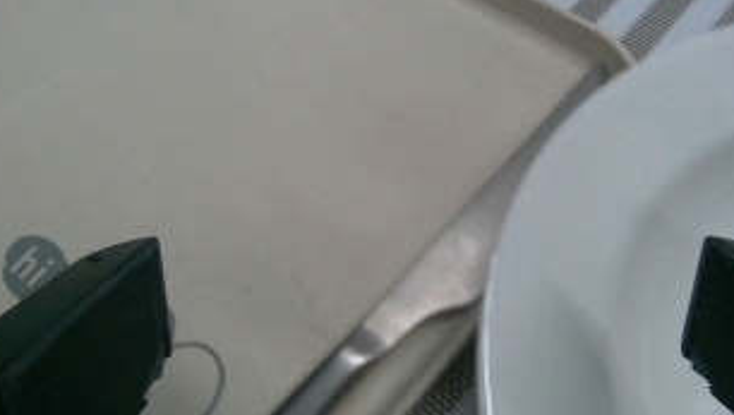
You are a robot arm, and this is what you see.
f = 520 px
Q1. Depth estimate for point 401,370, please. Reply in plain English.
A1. Around 13.6 centimetres.

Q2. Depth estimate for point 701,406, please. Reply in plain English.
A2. Around 12.3 centimetres.

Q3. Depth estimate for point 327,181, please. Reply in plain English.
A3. Around 16.6 centimetres.

